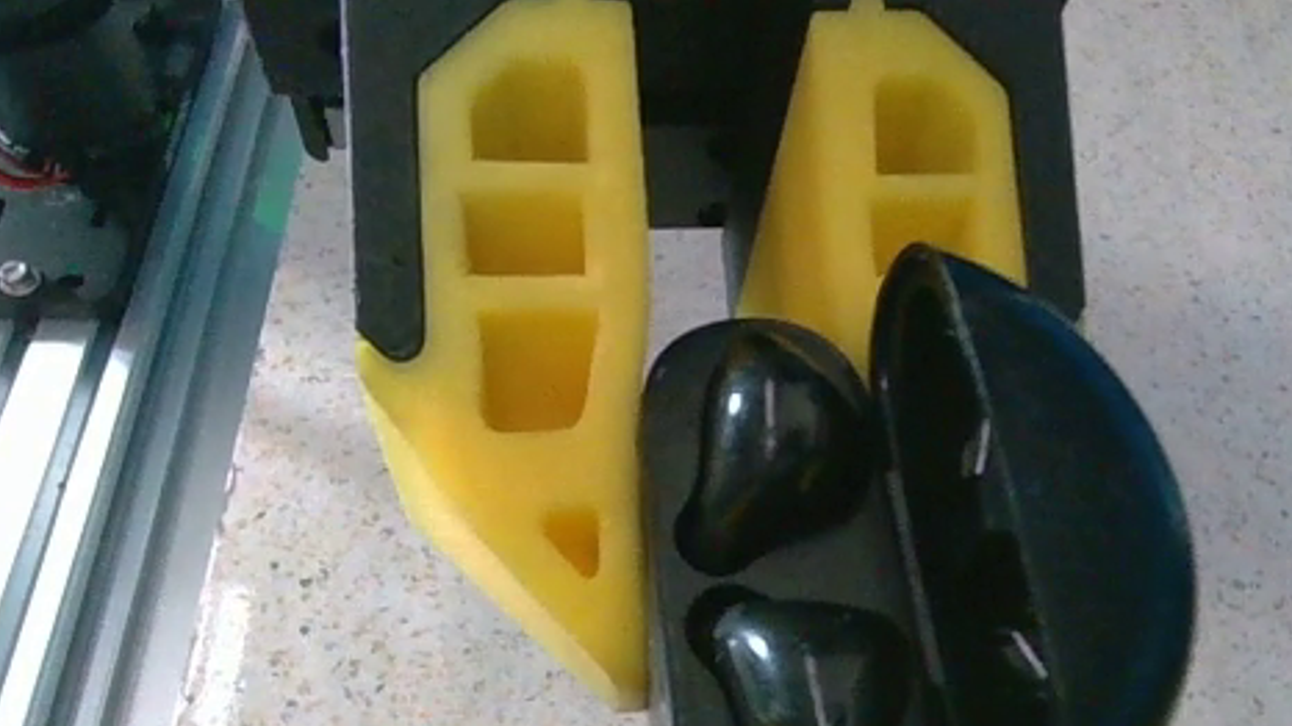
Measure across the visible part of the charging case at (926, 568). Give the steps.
Actual span ≈ 4.1 cm
Endpoints: (648, 639), (1181, 505)
Span in the image = sqrt((1181 - 648)^2 + (639 - 505)^2) = 550 px
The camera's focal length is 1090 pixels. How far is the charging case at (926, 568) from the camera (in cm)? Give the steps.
Distance from the camera = focal length * actual span / span in the image = 1090 * 4.1 / 550 = 8.1 cm
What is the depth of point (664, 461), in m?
0.090
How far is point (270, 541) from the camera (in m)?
0.362
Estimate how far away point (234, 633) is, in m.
0.343
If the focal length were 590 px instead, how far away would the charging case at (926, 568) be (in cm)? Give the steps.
Distance from the camera = focal length * actual span / span in the image = 590 * 4.1 / 550 = 4.4 cm
